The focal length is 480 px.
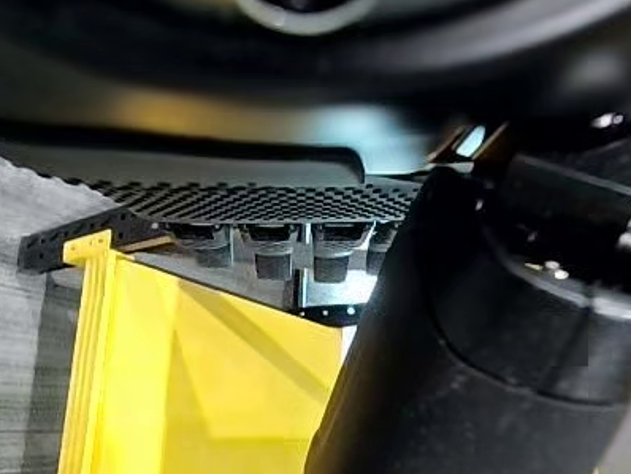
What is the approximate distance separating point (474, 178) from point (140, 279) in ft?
1.645

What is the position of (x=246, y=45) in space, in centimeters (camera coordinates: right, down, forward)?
(-0.7, -2.0, 5.5)

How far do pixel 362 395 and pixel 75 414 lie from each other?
1.660 ft

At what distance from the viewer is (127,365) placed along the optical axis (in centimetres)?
48.6

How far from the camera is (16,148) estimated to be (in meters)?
0.067

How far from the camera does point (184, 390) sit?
1.757 ft

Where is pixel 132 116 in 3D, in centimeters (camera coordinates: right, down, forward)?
(-2.3, -1.5, 6.2)

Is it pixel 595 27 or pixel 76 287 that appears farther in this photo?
pixel 76 287

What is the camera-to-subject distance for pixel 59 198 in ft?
2.200

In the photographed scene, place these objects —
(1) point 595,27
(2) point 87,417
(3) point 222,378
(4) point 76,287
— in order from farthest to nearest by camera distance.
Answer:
(4) point 76,287
(3) point 222,378
(2) point 87,417
(1) point 595,27

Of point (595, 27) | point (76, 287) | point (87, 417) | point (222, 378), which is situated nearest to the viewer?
point (595, 27)

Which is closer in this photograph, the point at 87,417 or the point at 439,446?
the point at 439,446

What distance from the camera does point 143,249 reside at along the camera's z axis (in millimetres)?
498

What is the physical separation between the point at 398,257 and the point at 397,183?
1.7cm

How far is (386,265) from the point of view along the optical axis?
69 millimetres

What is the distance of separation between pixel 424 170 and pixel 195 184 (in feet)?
0.118

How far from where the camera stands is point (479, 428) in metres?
0.063

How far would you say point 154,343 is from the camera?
515mm

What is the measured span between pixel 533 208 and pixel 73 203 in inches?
28.61

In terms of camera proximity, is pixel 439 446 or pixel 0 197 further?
pixel 0 197

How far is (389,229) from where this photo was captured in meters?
0.110

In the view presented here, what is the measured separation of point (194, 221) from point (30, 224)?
634 millimetres

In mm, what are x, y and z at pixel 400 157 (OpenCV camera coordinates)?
(11, -10, 67)
